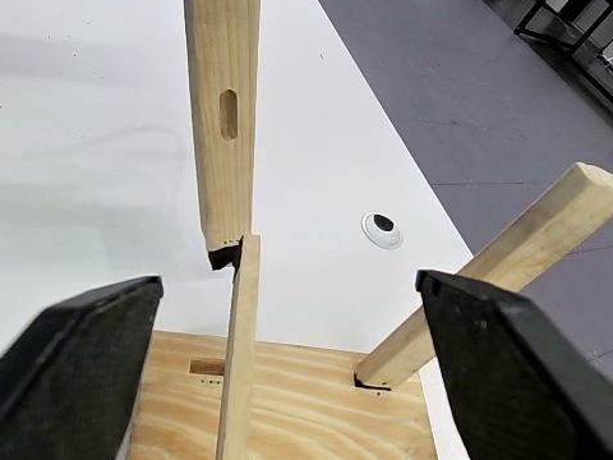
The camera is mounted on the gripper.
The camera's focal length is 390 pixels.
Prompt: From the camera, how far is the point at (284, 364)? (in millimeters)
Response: approximately 303 millimeters

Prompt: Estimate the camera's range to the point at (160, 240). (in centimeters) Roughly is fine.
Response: approximately 36 centimeters

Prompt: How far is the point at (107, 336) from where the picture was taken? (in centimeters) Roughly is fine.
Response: approximately 7 centimeters

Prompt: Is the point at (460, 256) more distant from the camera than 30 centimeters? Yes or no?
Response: yes

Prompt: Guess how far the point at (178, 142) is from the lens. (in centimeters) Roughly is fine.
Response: approximately 44 centimeters

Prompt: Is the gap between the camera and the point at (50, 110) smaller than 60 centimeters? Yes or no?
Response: yes

